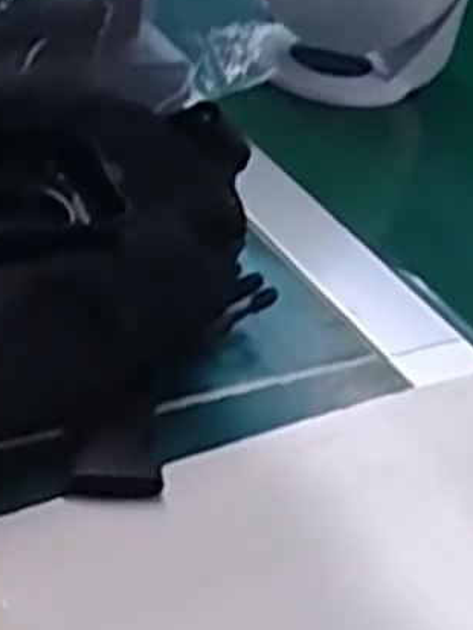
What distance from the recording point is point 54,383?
14.46 inches

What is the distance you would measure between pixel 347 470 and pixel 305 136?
0.274 metres

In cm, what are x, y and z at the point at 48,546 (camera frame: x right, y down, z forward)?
(-5.6, 6.9, 33.5)

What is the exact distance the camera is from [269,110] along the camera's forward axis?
598 millimetres

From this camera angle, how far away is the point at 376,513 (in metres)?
0.375

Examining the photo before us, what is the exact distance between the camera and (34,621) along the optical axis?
31.2 centimetres

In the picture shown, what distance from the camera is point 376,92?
63.3 cm

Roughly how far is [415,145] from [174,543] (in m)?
0.370

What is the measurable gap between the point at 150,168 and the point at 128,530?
0.468 feet

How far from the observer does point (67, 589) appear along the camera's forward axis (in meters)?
0.323

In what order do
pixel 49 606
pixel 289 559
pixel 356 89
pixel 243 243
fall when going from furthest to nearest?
pixel 356 89, pixel 243 243, pixel 289 559, pixel 49 606

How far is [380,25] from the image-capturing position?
23.45 inches

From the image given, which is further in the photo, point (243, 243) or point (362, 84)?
point (362, 84)

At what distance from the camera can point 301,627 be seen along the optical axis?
1.109ft

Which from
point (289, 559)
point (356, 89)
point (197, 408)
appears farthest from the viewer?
point (356, 89)

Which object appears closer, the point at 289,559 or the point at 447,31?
the point at 289,559

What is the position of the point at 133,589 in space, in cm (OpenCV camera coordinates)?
(-3.0, 8.0, 33.0)

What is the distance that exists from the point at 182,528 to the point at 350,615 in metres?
0.057

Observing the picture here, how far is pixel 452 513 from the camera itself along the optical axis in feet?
1.240

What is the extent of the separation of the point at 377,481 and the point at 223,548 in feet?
0.208

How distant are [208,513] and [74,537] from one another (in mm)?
45

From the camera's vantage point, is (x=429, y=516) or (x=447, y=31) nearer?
(x=429, y=516)

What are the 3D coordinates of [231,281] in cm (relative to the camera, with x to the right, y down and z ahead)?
(-0.2, -1.2, 44.4)
